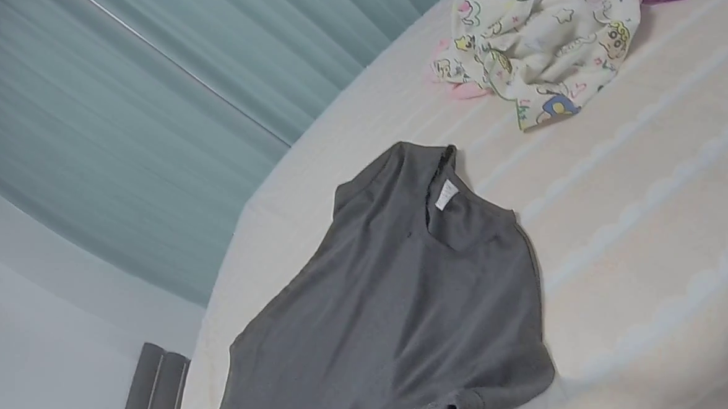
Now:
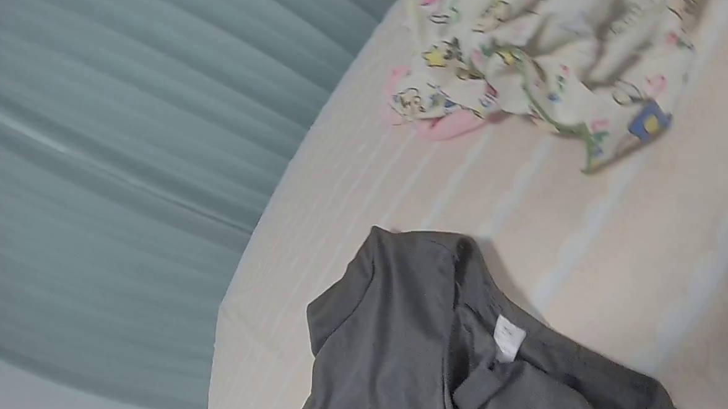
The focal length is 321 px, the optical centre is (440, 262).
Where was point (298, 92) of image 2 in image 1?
[361, 32]
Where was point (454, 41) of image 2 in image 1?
[472, 37]
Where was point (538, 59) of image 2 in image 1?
[511, 60]
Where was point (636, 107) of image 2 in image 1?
[548, 96]
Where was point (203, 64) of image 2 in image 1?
out of view
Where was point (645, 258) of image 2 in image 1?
[531, 175]
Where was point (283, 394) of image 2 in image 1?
[297, 254]
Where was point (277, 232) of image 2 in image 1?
[318, 145]
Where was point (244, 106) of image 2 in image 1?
[312, 33]
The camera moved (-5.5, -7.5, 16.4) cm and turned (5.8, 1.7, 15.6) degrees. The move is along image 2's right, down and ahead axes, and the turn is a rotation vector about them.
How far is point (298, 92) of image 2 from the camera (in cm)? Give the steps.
Same point in image 1: (361, 32)
Lens distortion: too large to triangulate
Estimated depth ~ 128.0 cm
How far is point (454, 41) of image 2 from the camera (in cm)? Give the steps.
Same point in image 1: (472, 37)
Lens distortion: too large to triangulate
Estimated depth ~ 22.8 cm
